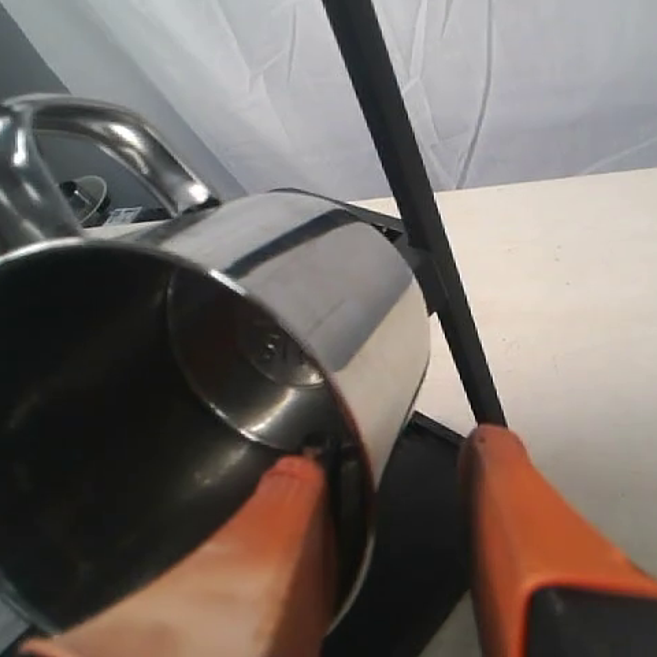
Given the gripper's current pointing direction, how far ahead of the fingertips is the handle at pixel column 97, row 132?
Answer:
Roughly 1.8 inches.
side-to-side offset of the handle at pixel column 97, row 132 from fingertips
Answer:
2.5 inches left.
